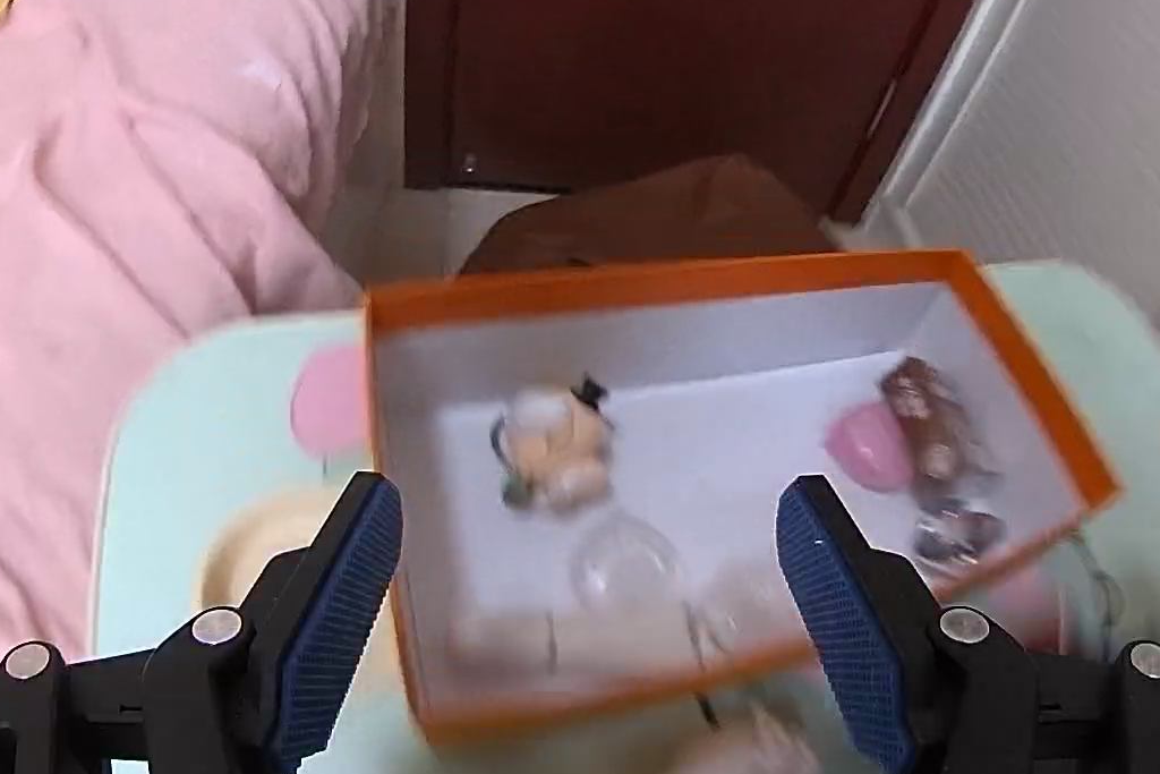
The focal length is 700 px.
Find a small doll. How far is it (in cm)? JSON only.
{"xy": [555, 443], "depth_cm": 22.1}
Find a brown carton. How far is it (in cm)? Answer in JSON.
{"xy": [928, 415], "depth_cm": 24.6}
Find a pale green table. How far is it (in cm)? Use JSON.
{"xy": [216, 409], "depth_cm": 24.2}
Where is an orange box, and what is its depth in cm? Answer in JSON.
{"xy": [1029, 381], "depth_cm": 23.9}
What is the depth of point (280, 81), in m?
0.463
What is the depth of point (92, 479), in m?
0.259
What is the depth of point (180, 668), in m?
0.062
